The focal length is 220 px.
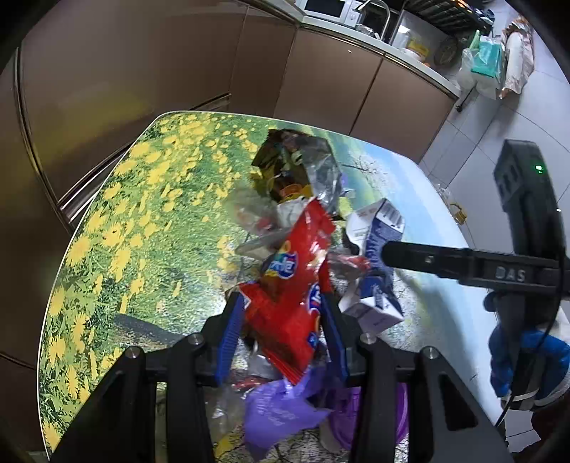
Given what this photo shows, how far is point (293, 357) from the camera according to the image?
0.098 meters

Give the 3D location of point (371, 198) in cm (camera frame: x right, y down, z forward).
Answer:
(12.7, -6.0, 29.1)

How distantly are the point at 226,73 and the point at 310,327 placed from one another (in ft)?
2.151

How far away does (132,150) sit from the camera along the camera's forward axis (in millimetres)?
241

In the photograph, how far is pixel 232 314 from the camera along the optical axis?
95mm

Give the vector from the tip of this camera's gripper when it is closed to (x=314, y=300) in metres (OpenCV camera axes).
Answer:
(0.017, -0.004, -0.022)

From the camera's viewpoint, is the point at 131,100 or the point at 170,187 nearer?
the point at 170,187

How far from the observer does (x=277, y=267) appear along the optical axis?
0.119 metres

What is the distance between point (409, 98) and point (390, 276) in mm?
1152

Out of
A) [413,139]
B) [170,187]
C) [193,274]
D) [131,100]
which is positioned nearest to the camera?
[193,274]

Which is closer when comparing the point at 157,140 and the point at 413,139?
the point at 157,140

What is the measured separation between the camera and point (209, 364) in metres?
0.066

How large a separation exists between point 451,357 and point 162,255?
0.316 metres

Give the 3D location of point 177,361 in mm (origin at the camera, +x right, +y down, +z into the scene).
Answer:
(-36, 41, 60)

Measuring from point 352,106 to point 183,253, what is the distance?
116.4 centimetres

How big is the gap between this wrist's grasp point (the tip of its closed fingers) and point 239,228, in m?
0.096

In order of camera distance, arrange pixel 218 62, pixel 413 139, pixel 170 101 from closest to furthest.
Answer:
pixel 170 101
pixel 218 62
pixel 413 139

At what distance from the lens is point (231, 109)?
2.047 feet

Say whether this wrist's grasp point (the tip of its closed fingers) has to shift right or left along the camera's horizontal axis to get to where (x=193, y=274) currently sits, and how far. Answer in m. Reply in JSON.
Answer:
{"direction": "left", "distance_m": 0.071}

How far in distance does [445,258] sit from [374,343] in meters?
0.081

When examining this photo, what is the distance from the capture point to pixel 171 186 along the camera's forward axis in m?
0.217

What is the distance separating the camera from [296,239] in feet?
0.400

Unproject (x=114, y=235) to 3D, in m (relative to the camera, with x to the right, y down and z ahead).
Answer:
(-0.160, -0.005, 0.164)

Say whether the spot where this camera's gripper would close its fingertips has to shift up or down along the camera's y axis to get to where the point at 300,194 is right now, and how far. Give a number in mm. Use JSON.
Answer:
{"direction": "up", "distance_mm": 75}

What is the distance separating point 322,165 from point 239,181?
104 mm

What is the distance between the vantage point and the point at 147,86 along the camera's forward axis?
25.5 cm

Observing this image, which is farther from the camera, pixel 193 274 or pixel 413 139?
pixel 413 139
